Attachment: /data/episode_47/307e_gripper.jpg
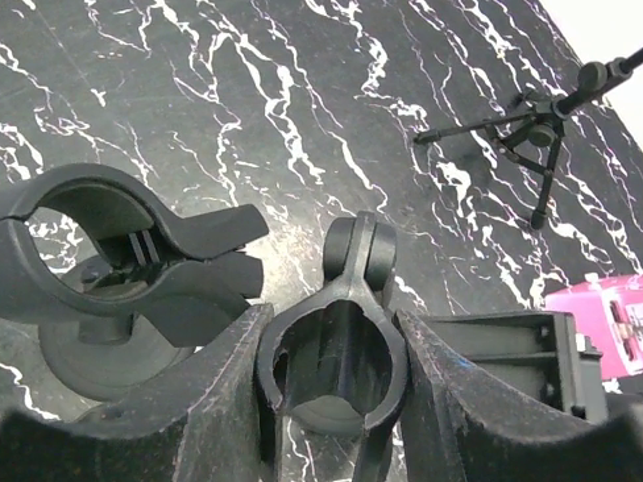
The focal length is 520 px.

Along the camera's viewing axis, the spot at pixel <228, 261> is nineteen centimetres out.
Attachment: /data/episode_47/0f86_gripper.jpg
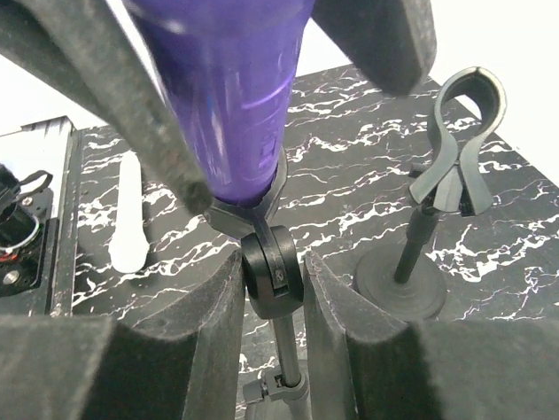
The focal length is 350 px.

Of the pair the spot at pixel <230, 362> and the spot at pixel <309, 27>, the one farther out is the spot at pixel <309, 27>.
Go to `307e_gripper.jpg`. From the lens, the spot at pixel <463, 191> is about fifty-two centimetres away.
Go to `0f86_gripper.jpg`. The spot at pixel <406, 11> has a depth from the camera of six centimetres.
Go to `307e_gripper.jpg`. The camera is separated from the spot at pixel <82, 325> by thirty-six centimetres.
